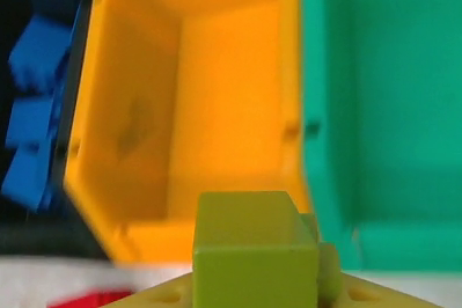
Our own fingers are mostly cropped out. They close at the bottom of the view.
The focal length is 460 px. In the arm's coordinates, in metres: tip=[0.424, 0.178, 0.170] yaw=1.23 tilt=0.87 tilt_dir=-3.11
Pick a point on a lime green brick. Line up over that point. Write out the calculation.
Lime green brick: pixel (250, 265)
Where the gripper would land: (378, 289)
Gap right in the image ≈ 0.012 m (as if seen from straight overhead; perspective puts the point's pixel left of the landing spot)
Gap up in the image ≈ 0.005 m
Image right, in the arm's axes = (cos(yaw), sin(yaw)) = (cos(1.23), sin(1.23)) = (0.334, 0.942)
Image up, in the arm's axes = (-sin(yaw), cos(yaw)) = (-0.942, 0.334)
Move = gap right * image right + gap up * image up = 0.012 * (0.334, 0.942) + 0.005 * (-0.942, 0.334) = (-0.001, 0.013) m
Target = tip + move = (0.424, 0.178) + (-0.001, 0.013) = (0.423, 0.191) m
Distance to move = sqrt((-0.001)^2 + 0.013^2) = 0.013 m
Lined up to begin with (within 0.02 m)? 0.013 < 0.02, so yes
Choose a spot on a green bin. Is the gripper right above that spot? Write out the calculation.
Green bin: pixel (461, 242)
Where the gripper would land: (378, 289)
Gap right in the image ≈ 0.042 m
Gap up in the image ≈ 0.019 m
Image right, in the arm's axes = (cos(yaw), sin(yaw)) = (cos(1.23), sin(1.23)) = (0.334, 0.942)
Image up, in the arm's axes = (-sin(yaw), cos(yaw)) = (-0.942, 0.334)
Move = gap right * image right + gap up * image up = 0.042 * (0.334, 0.942) + 0.019 * (-0.942, 0.334) = (-0.004, 0.046) m
Target = tip + move = (0.424, 0.178) + (-0.004, 0.046) = (0.420, 0.224) m
Distance to move = sqrt((-0.004)^2 + 0.046^2) = 0.046 m
Lined up (within 0.02 m)? 0.046 >= 0.02, so no
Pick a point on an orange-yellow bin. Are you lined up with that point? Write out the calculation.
Orange-yellow bin: pixel (189, 190)
Where the gripper would land: (378, 289)
Gap right in the image ≈ -0.109 m
Gap up in the image ≈ 0.060 m
Image right, in the arm's axes = (cos(yaw), sin(yaw)) = (cos(1.23), sin(1.23)) = (0.334, 0.942)
Image up, in the arm's axes = (-sin(yaw), cos(yaw)) = (-0.942, 0.334)
Move = gap right * image right + gap up * image up = -0.109 * (0.334, 0.942) + 0.060 * (-0.942, 0.334) = (-0.093, -0.083) m
Target = tip + move = (0.424, 0.178) + (-0.093, -0.083) = (0.331, 0.095) m
Distance to move = sqrt((-0.093)^2 + (-0.083)^2) = 0.125 m
Lined up (within 0.02 m)? 0.125 >= 0.02, so no
